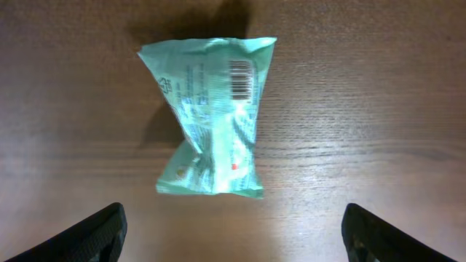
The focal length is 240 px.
From the gripper, is the teal packet @ (x=209, y=71) toward the right or left edge of the image? Left
would the gripper's fingertips end up beyond the teal packet @ (x=209, y=71) after going 10 cm forward? Yes
Please state how far the teal packet @ (x=209, y=71) has to travel left/right, up/down and forward/back, in directions relative to the camera, to get to the barcode @ (x=240, y=66). (in centimetres) Right by 1.6 cm, up by 0.3 cm and forward by 0.2 cm
